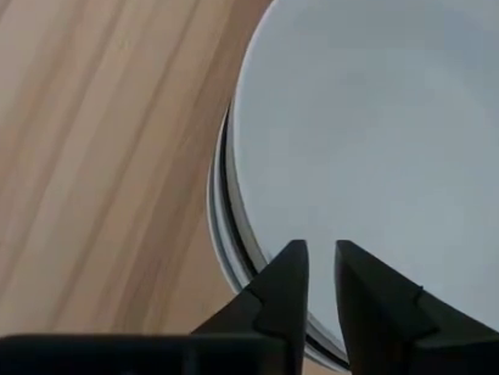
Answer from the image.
Q: Could you work out the full three-part move from my fingertips to the top white bowl at pixel (448, 155), in inches? Use signs: + is right and up and forward.
A: +2.2, +0.6, +2.6
